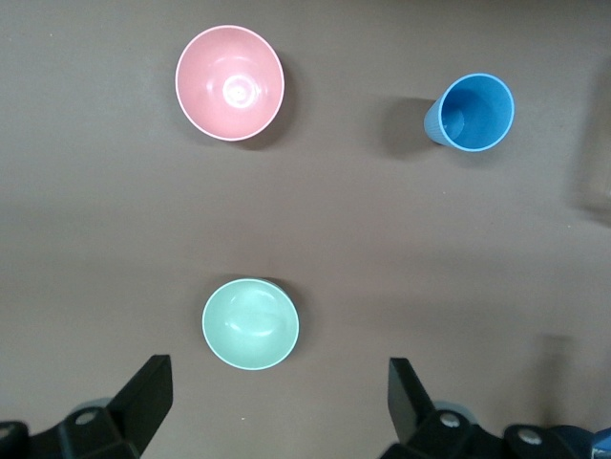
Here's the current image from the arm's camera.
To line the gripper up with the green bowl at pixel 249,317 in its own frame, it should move 7.4 centimetres left and 11.8 centimetres down.
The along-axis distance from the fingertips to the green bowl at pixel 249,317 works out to 38.7 centimetres.
